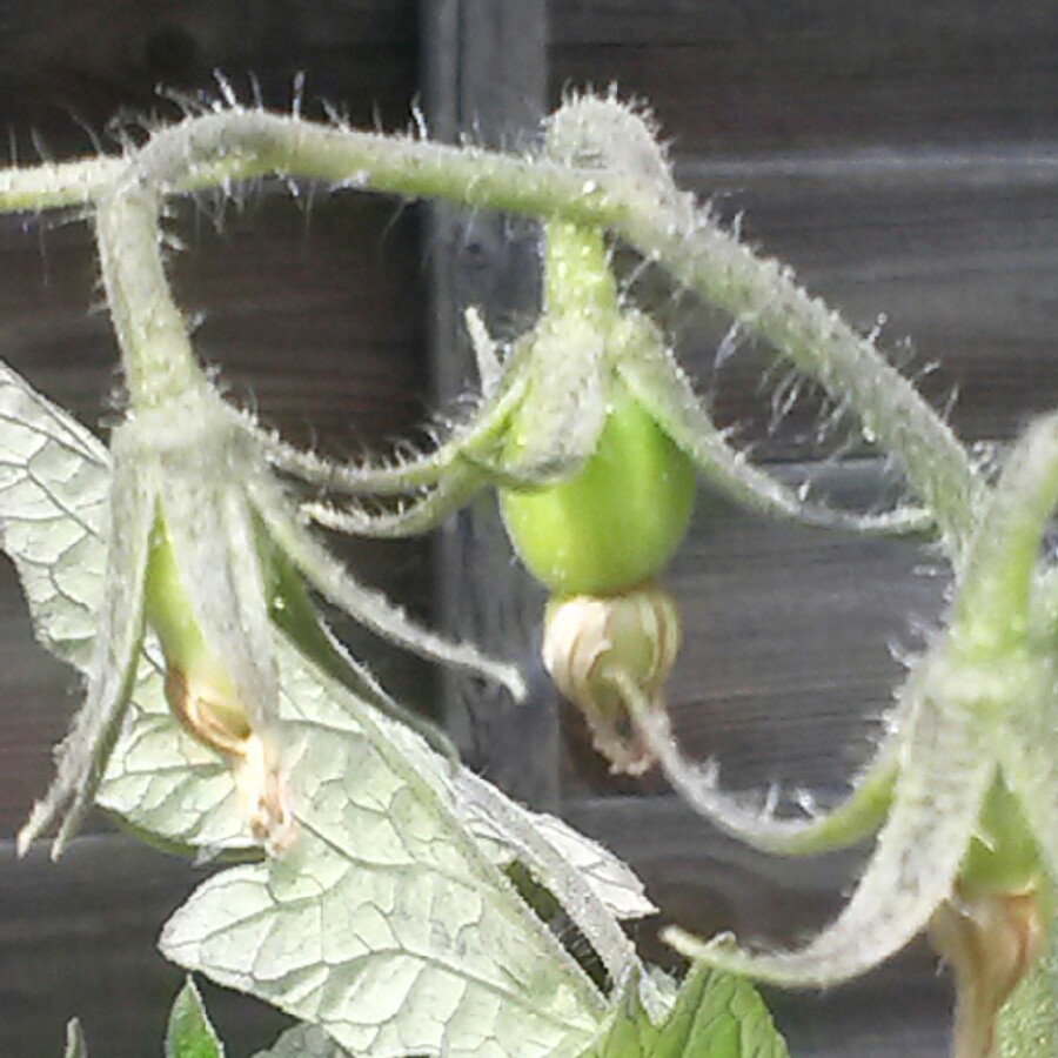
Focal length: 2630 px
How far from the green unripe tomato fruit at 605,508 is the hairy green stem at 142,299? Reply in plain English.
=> Best guess: 1.0 in.
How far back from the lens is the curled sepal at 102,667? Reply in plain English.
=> The camera is 4.0 in from the curled sepal at 102,667.
